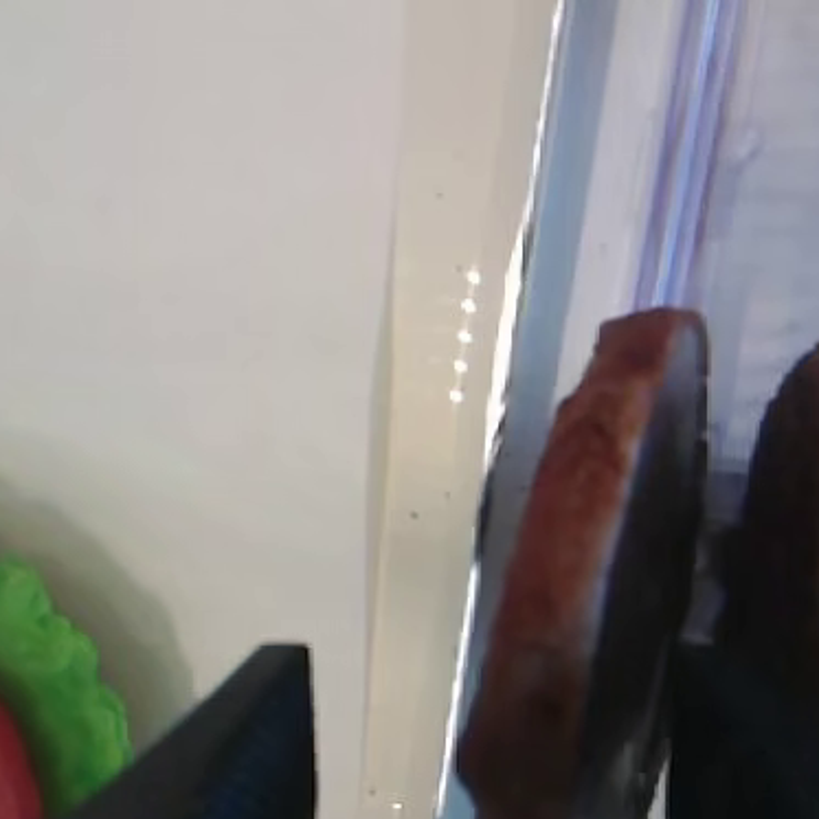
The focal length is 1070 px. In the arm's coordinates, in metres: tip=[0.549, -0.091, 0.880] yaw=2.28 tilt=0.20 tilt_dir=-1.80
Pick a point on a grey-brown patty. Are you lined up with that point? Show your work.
Grey-brown patty: pixel (585, 640)
Spot straight below the gripper: (489, 713)
Error right in the picture ≈ 0.011 m
Error up in the picture ≈ 0.009 m
Picture right, in the arm's axes = (cos(yaw), sin(yaw)) = (cos(2.28), sin(2.28)) = (-0.651, 0.759)
Picture up, in the arm's axes = (-sin(yaw), cos(yaw)) = (-0.759, -0.651)
Move = error right · picture right + error up · picture up = 0.011 · (-0.651, 0.759) + 0.009 · (-0.759, -0.651) = (-0.014, 0.002) m
New position = tip + move = (0.549, -0.091) + (-0.014, 0.002) = (0.535, -0.089) m
Length of the move = √((-0.014)² + 0.002²) = 0.014 m
Lined up (within 0.02 m)? 0.014 < 0.02, so yes
